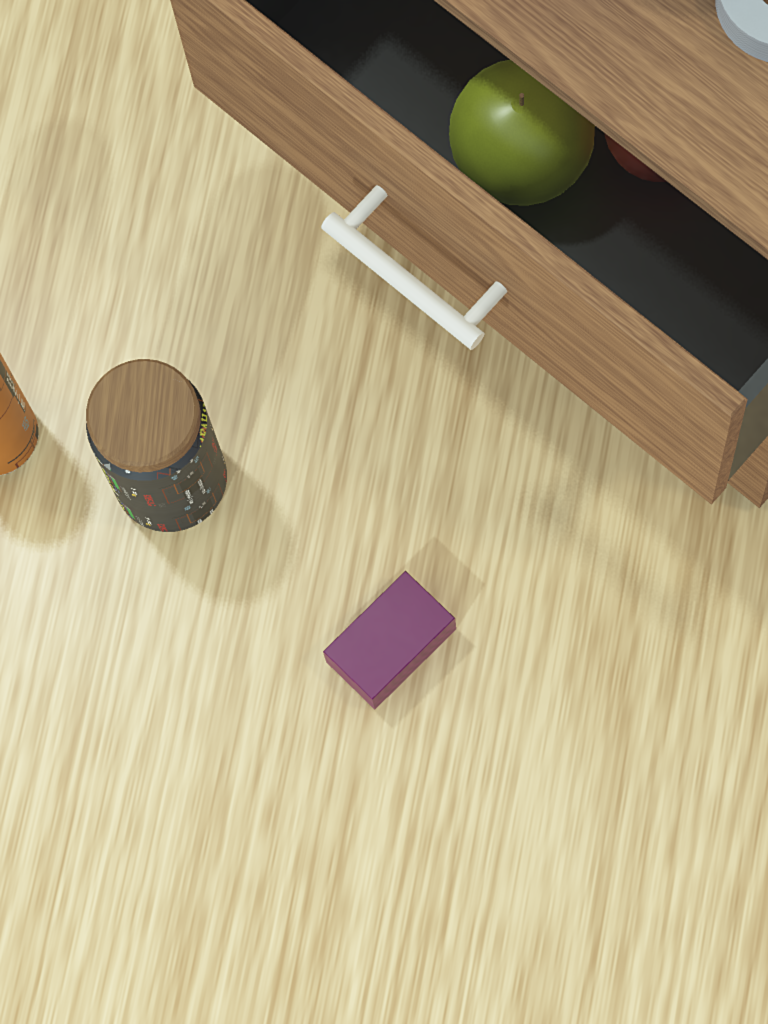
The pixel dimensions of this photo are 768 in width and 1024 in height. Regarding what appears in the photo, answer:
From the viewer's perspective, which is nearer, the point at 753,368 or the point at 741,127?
the point at 741,127

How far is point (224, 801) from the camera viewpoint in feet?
5.125

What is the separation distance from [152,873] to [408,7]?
1.671 ft

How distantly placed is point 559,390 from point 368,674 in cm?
21.3

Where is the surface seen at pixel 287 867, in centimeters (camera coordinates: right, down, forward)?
(-5.5, 20.3, 155.0)

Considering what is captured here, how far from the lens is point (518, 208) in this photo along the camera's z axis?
146.8cm

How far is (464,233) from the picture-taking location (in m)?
1.352

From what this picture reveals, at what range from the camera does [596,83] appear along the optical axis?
51.74 inches

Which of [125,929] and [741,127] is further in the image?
[125,929]

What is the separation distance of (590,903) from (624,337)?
386 mm

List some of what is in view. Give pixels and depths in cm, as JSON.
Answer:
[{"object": "block", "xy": [390, 640], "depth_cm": 155.4}]

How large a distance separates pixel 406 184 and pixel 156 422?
0.223 metres

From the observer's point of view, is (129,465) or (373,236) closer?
(129,465)

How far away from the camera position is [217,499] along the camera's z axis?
1.598 meters

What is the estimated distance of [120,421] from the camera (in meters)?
1.492

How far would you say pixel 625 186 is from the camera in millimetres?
1468

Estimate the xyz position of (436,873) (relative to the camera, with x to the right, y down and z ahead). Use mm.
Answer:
(30, 205, 1544)

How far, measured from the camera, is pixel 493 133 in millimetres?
1409
